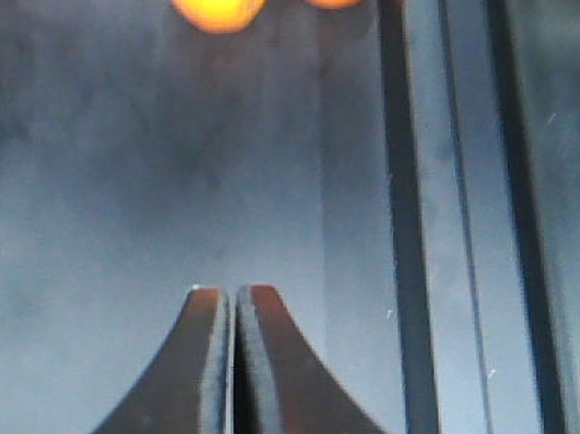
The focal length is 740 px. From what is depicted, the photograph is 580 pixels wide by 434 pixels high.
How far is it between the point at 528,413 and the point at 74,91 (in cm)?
35.5

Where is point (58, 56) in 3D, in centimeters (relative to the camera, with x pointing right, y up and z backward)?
(-17.0, 11.8, -53.5)

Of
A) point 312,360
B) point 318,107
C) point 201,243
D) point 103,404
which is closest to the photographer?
point 312,360

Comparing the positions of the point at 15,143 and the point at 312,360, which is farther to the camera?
the point at 15,143

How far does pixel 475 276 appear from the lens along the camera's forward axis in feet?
1.419

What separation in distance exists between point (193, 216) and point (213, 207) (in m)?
0.014

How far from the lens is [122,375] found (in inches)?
18.07

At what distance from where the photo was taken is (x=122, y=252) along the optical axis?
48.6 cm

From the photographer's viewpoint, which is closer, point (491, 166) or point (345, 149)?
point (491, 166)

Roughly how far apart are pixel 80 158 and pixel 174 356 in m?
0.436

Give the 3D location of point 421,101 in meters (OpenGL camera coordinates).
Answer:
(0.080, 0.071, -0.464)

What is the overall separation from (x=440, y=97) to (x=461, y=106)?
14 millimetres

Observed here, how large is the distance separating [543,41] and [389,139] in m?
0.146

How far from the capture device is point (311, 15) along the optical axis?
1.834 feet

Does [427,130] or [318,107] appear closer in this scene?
[427,130]

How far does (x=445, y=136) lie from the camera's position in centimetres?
45.7

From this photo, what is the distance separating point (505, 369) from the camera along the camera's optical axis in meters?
0.419

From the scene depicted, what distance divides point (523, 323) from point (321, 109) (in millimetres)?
197

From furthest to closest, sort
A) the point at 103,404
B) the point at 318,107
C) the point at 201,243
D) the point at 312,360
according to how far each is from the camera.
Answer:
the point at 318,107, the point at 201,243, the point at 103,404, the point at 312,360

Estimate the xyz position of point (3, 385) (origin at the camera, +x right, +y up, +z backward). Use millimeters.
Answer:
(-172, -101, -452)

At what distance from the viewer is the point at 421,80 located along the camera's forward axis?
18.47 inches

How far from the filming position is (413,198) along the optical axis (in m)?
0.456

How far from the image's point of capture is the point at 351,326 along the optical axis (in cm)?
48.0
